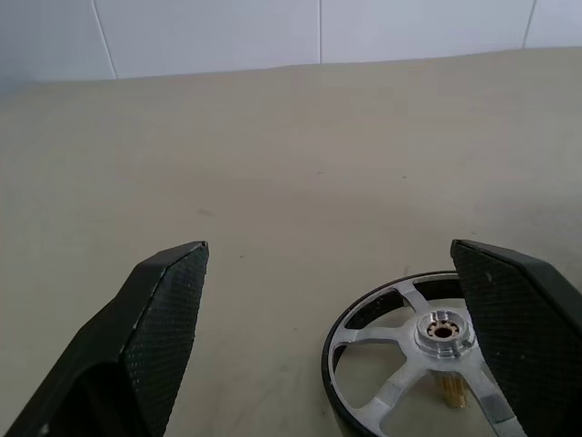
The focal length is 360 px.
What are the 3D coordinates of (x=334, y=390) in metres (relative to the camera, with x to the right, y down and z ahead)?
(0.015, 0.057, 0.118)

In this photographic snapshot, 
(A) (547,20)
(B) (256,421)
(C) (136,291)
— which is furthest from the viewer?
(A) (547,20)

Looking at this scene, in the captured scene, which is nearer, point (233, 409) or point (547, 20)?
point (233, 409)

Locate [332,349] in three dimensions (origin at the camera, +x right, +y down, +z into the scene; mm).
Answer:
(16, 49, 134)

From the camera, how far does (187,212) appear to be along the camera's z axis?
0.256 meters

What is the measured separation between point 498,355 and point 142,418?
0.243 ft

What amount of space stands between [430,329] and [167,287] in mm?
91

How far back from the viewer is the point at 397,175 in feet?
0.904

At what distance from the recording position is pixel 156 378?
6.7 centimetres

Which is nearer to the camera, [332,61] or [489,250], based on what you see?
[489,250]

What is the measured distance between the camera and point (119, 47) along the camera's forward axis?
63.4cm

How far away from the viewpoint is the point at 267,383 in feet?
0.464

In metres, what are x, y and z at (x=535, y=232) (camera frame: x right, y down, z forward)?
(0.143, 0.008, 0.206)

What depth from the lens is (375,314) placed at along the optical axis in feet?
0.504

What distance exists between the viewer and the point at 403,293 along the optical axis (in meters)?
0.149

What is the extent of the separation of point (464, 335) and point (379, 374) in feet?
0.132

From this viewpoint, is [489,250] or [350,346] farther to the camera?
[350,346]

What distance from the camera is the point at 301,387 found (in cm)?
14.0

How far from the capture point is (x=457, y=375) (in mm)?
110

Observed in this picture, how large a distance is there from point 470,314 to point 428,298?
65 millimetres

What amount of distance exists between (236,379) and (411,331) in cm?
7.1

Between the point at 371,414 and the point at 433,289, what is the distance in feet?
0.217

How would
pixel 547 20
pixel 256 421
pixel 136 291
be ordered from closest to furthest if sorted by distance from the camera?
pixel 136 291, pixel 256 421, pixel 547 20
